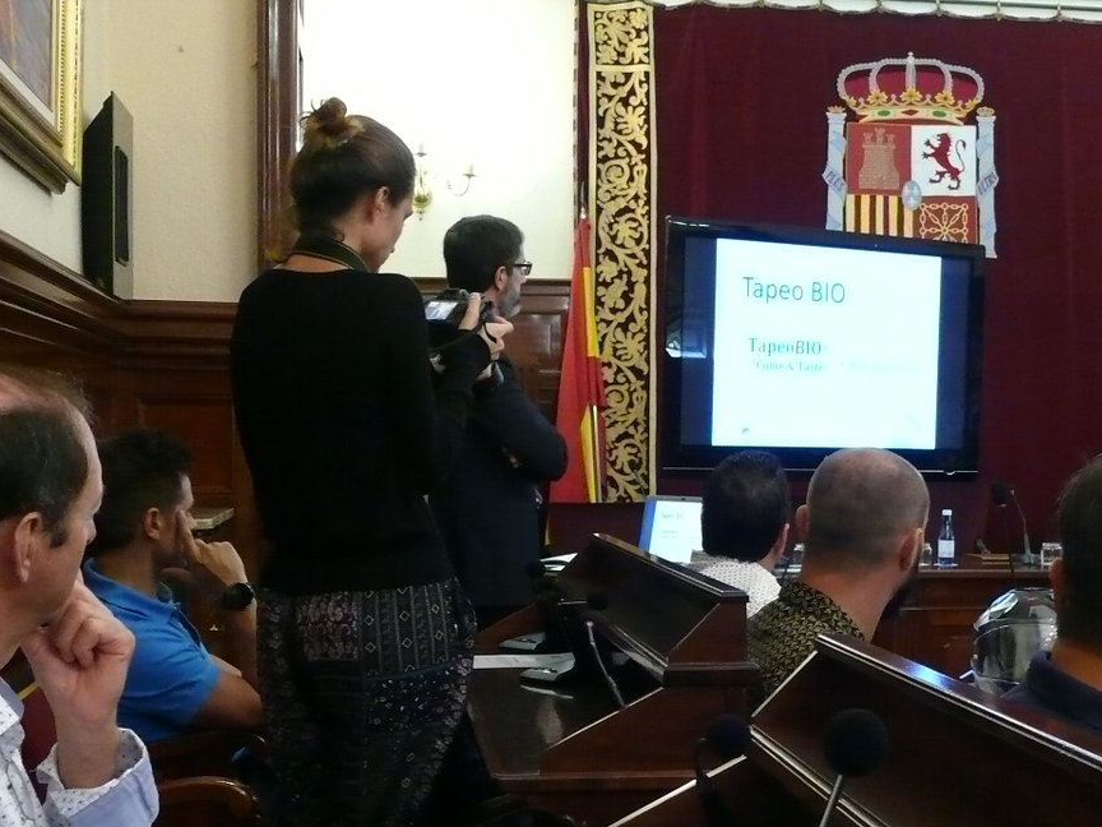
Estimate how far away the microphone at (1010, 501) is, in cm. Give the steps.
Edge pixels: (998, 482), (1029, 561)
True span parallel to the image plane ≈ 32.5 cm
Span in the image = √((1029 − 998)² + (561 − 482)²) = 85 px
Focal length ≈ 1930 px
Depth = focal length × true span ÷ span in the image = 1930 × 32.5 ÷ 85 = 737.9 cm
